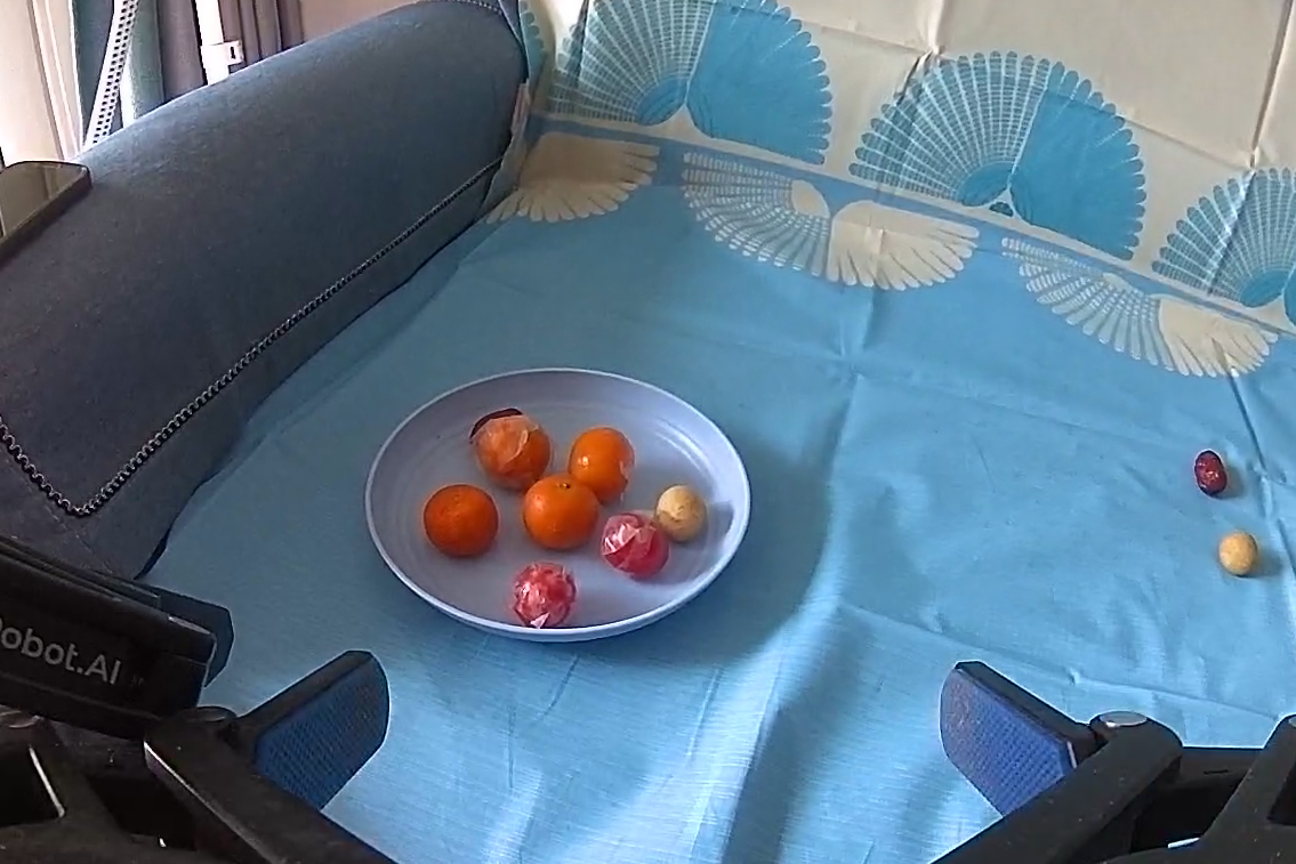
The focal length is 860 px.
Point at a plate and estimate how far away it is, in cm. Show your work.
Pixel: (428, 453)
Edges: (365, 505), (748, 505)
Size in the image = 748 - 365 = 383 px
Physical size ≈ 19.8 cm
Distance = focal length * physical size / size in the image = 860 * 19.8 / 383 = 44.5 cm
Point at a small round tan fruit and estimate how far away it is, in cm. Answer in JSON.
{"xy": [682, 509], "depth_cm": 43.6}
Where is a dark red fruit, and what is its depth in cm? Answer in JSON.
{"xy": [1208, 468], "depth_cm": 49.6}
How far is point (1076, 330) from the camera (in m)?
0.633
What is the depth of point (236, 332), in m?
0.464
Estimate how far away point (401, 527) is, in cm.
42.3
